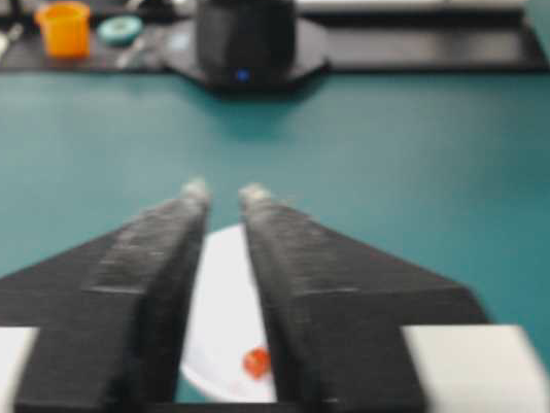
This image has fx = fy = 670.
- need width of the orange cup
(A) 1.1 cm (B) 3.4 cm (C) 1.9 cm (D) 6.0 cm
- D
